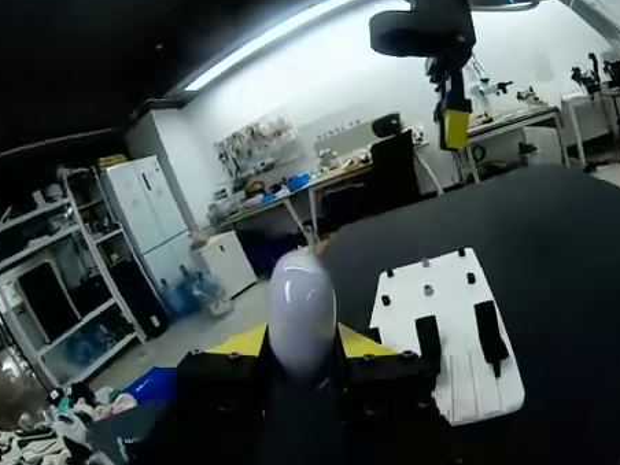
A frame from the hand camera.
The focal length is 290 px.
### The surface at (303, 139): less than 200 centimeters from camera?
No.

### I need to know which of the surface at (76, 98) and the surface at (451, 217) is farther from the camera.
The surface at (76, 98).

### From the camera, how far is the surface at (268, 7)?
Approx. 244 centimeters.

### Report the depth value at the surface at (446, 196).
Approx. 72 centimeters.

